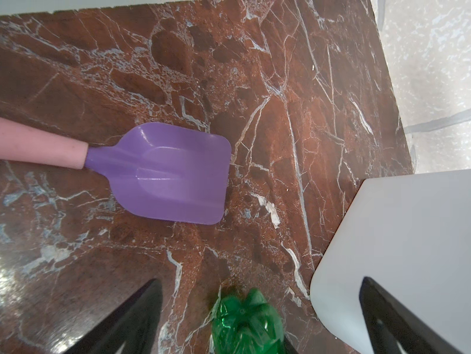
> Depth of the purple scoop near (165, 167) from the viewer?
About 163 millimetres.
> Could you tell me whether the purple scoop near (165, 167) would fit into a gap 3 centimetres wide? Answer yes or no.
no
